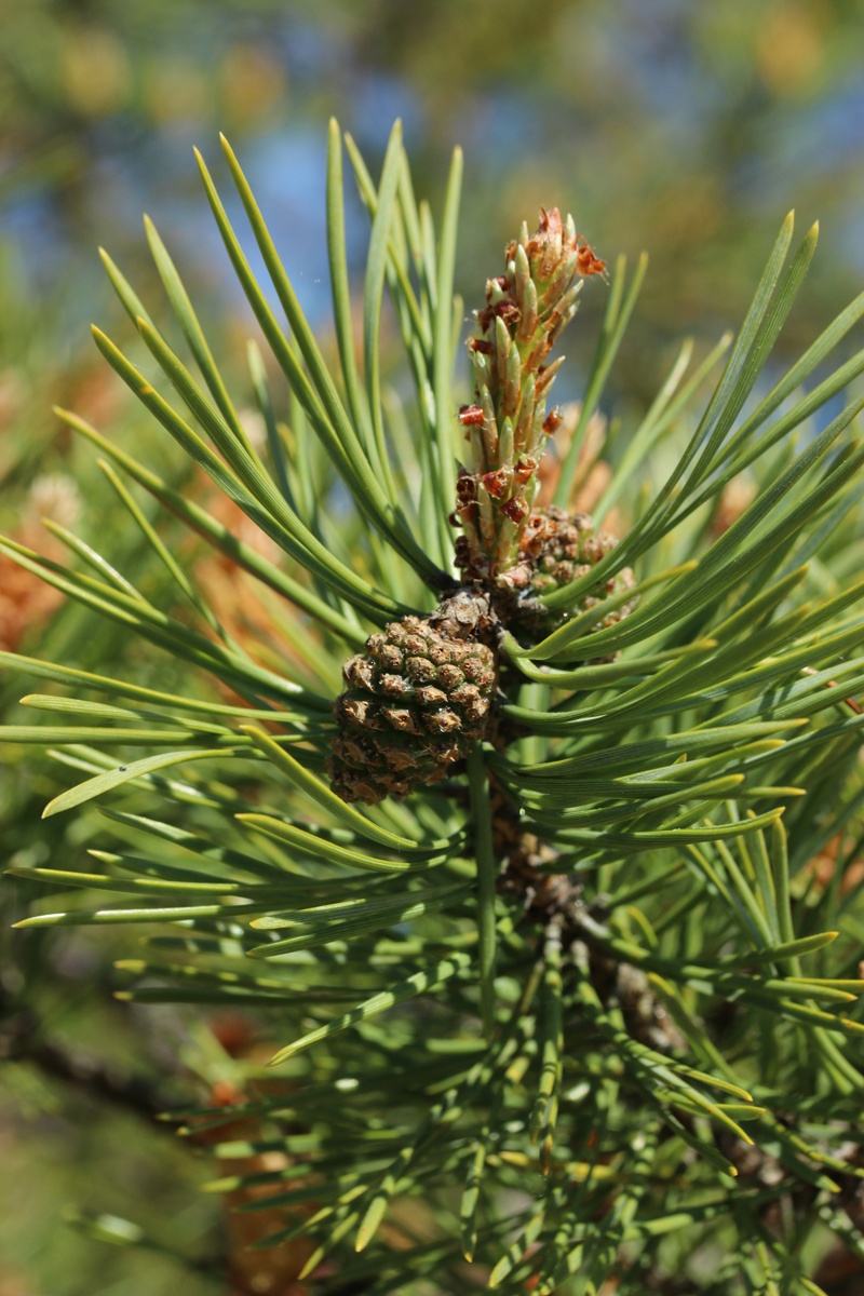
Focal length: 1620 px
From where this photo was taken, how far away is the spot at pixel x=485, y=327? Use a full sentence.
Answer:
The photo places the spot at pixel x=485, y=327 at a depth of 166 millimeters.
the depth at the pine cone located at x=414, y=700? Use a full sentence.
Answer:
The distance between the lens and the pine cone located at x=414, y=700 is 159 millimeters.
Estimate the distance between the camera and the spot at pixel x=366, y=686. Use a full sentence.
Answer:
In this image, the depth of the spot at pixel x=366, y=686 is roughly 160 millimeters.
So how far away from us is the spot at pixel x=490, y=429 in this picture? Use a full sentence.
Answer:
The distance between the lens and the spot at pixel x=490, y=429 is 166 millimeters.
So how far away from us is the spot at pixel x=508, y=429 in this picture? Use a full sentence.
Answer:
The depth of the spot at pixel x=508, y=429 is 165 millimeters.
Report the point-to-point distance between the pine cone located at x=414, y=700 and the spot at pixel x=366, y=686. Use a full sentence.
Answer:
The pine cone located at x=414, y=700 and the spot at pixel x=366, y=686 are 5 millimeters apart.
